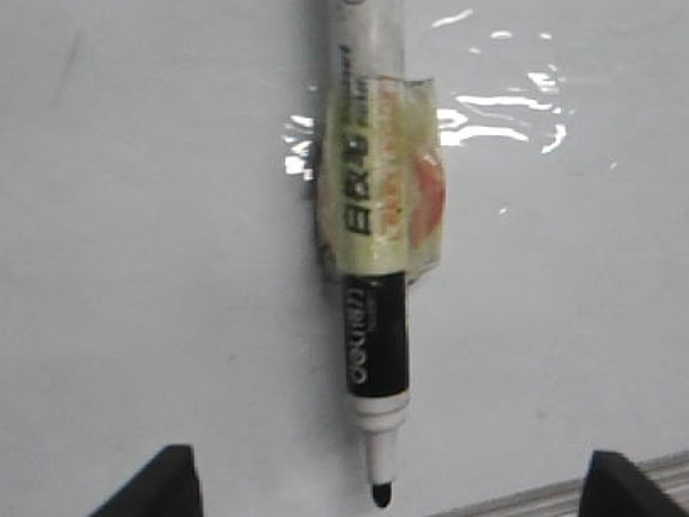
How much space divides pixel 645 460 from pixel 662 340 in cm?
3.4

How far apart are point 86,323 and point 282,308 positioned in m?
0.044

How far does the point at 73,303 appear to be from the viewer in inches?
7.61

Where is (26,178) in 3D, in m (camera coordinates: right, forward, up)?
(-0.069, 0.187, 0.017)

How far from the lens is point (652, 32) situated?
0.201 m

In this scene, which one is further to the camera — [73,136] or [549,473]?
[549,473]

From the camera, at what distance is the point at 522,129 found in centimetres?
20.0

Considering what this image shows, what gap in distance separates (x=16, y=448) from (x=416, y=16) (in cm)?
13.6

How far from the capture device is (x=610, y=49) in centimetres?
20.0

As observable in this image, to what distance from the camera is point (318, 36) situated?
0.190 metres

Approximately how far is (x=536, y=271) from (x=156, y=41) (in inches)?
4.13

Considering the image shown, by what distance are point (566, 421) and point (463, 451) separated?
2.9 cm

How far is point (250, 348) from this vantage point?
20.1 centimetres

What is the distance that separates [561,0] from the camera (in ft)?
0.643

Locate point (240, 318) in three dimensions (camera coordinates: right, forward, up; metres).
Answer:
(-0.025, 0.199, -0.014)

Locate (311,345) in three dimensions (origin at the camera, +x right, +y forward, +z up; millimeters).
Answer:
(-8, 203, -21)

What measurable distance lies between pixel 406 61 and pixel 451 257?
0.158 feet

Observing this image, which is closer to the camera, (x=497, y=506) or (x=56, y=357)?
(x=56, y=357)

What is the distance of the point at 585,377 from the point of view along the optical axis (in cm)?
21.6

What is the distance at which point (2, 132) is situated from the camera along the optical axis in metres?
0.185
